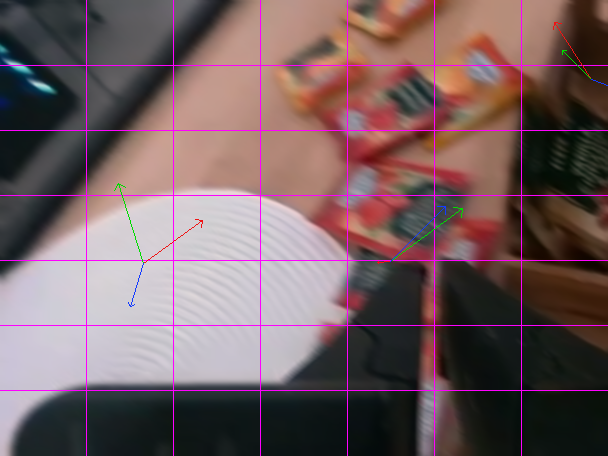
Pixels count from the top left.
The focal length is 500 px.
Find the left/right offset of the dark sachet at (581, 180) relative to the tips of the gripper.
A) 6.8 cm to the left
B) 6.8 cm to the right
B)
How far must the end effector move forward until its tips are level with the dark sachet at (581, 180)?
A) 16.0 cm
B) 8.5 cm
B)
